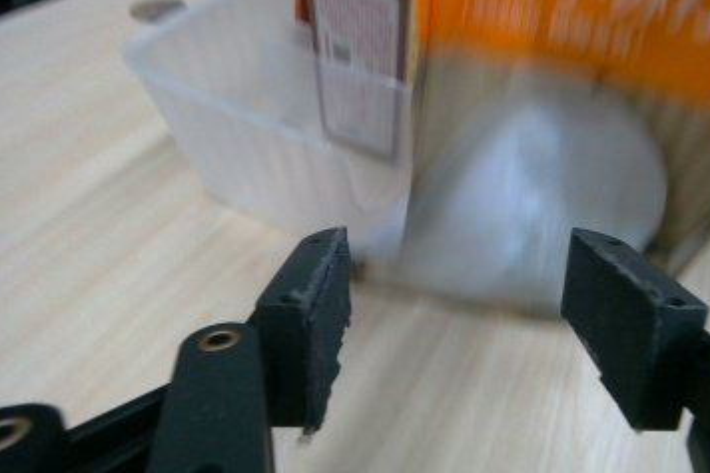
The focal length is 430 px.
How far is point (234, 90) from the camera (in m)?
0.268
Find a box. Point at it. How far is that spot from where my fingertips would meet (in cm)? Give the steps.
Where the fingertips would meet: at (457, 262), depth ≈ 11.4 cm
Box: at (226, 62), depth ≈ 25.5 cm
Forward = object depth - fingertip depth = 25.5 - 11.4 = 14.1 cm
Right of the fingertips ≈ -12.5 cm
Down from the fingertips ≈ -10.9 cm
Distance = √(forward² + right² + down²) = √(14.1² + (-12.5)² + (-10.9)²) = 21.8 cm
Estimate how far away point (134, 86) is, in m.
0.323
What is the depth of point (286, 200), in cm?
22.2
